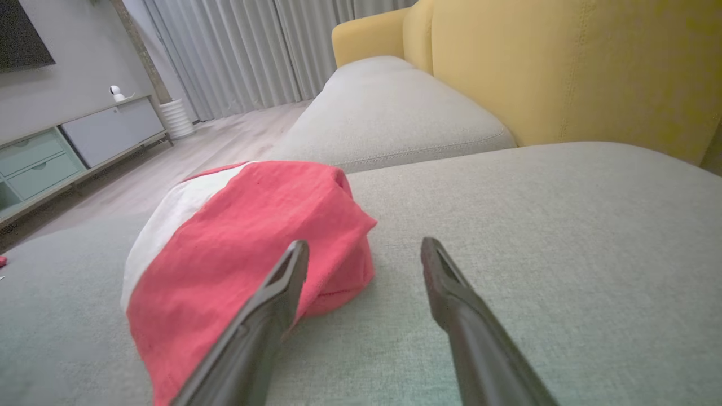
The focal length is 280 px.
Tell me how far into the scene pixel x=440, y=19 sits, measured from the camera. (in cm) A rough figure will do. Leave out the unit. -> 111
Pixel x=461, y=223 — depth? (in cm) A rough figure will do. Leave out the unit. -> 25
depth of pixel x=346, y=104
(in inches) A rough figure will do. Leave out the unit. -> 34
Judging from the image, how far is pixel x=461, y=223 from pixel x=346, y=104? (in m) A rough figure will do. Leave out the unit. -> 0.73
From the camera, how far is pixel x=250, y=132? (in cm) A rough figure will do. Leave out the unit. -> 254
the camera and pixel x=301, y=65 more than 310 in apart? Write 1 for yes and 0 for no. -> 0
